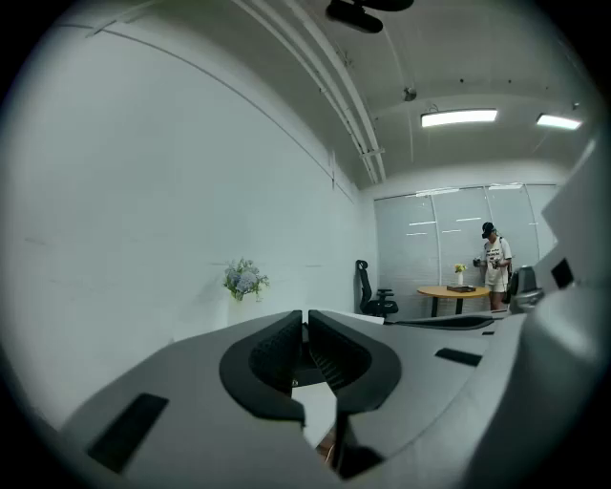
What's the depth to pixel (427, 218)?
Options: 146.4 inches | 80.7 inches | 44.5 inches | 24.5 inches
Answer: 80.7 inches
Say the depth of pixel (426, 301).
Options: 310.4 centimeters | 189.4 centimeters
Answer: 189.4 centimeters
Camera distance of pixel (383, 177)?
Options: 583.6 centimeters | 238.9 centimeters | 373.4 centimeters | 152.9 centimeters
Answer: 238.9 centimeters
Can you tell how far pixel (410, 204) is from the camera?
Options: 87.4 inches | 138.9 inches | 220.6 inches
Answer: 87.4 inches
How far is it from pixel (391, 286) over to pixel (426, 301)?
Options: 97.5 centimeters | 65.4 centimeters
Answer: 65.4 centimeters
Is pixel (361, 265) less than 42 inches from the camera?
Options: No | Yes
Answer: No
